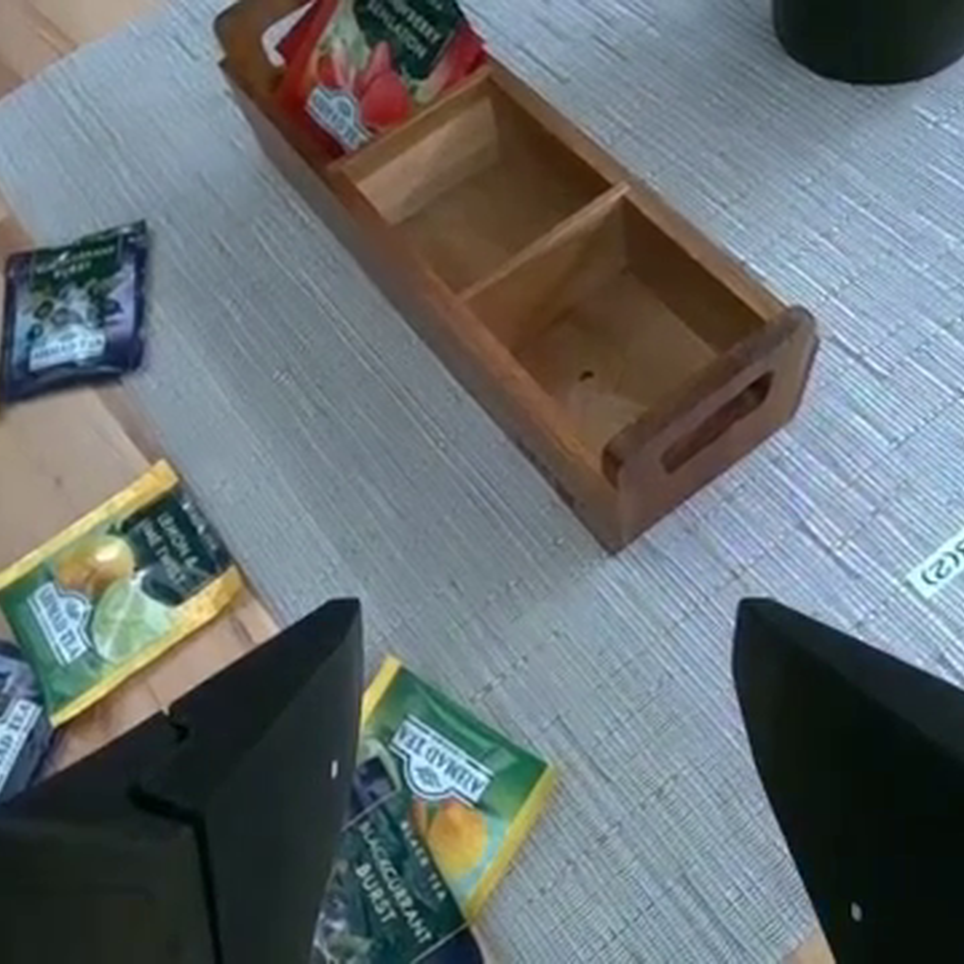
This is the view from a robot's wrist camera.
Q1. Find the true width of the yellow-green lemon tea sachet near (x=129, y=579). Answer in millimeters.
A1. 74mm wide.

